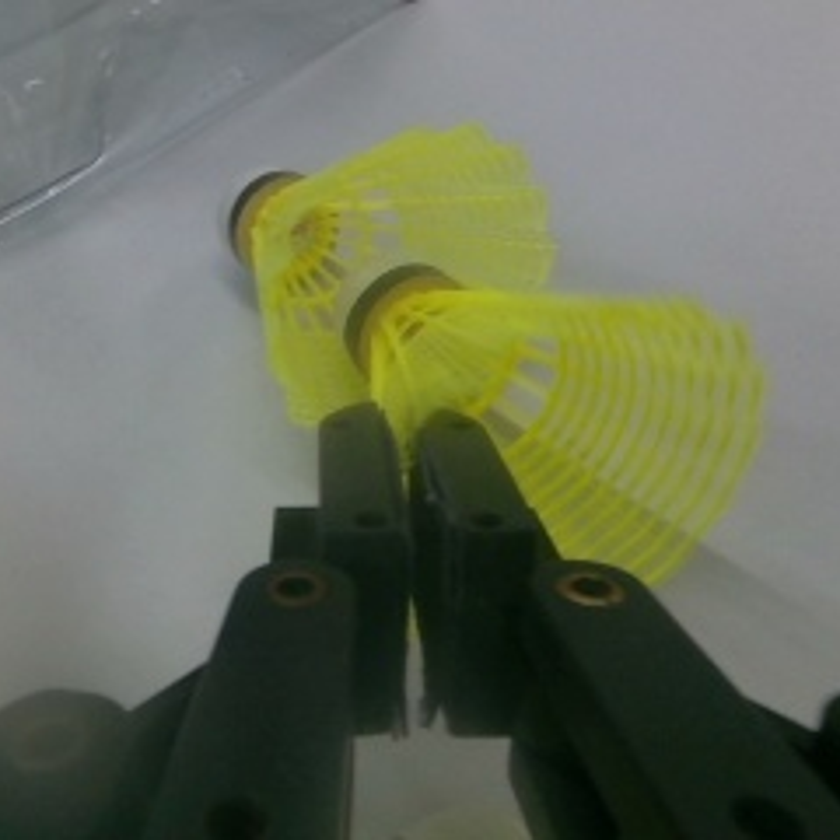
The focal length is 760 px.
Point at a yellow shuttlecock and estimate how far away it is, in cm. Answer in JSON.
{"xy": [610, 386], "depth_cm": 13.8}
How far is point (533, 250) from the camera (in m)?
0.15
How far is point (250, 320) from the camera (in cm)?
19.2
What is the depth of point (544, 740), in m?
0.07
